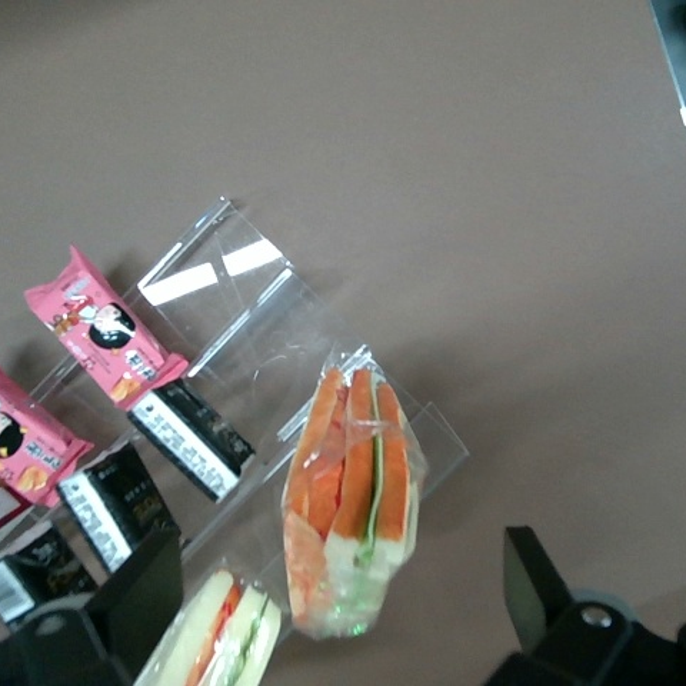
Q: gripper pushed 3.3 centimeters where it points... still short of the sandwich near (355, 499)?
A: Yes
